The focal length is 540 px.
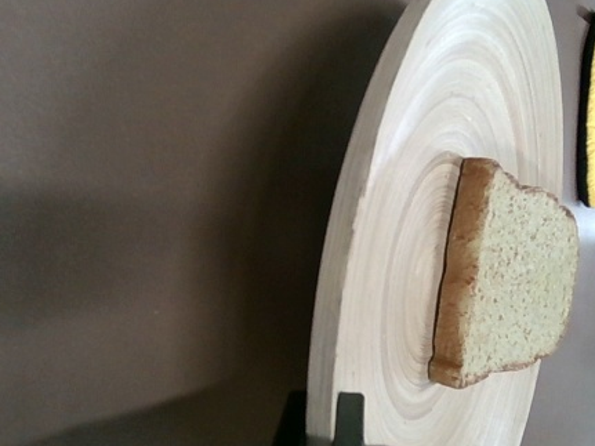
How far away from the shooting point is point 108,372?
15.1 centimetres

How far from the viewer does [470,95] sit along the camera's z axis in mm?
238

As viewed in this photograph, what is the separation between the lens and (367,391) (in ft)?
0.65

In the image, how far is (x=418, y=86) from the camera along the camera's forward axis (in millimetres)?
200

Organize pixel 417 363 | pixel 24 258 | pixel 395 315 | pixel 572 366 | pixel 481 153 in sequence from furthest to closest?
1. pixel 572 366
2. pixel 481 153
3. pixel 417 363
4. pixel 395 315
5. pixel 24 258

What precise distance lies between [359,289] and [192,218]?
0.06 metres

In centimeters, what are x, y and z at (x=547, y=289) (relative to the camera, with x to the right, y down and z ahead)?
(15.3, 4.1, 31.3)

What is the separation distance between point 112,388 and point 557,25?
20.57 inches

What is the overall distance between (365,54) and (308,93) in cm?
4.8

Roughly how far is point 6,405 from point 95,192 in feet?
0.18

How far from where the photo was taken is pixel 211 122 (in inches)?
6.95

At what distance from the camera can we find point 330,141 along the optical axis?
0.23 metres

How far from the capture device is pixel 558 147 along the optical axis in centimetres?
30.8

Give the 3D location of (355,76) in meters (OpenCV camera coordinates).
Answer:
(0.026, -0.065, 0.239)

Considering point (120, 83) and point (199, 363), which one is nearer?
point (120, 83)

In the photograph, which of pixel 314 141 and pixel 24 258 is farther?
pixel 314 141

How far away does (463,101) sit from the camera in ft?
0.77

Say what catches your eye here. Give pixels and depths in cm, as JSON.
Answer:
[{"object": "plate", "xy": [464, 71], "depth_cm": 22.8}, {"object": "toast", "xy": [505, 271], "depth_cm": 27.0}]
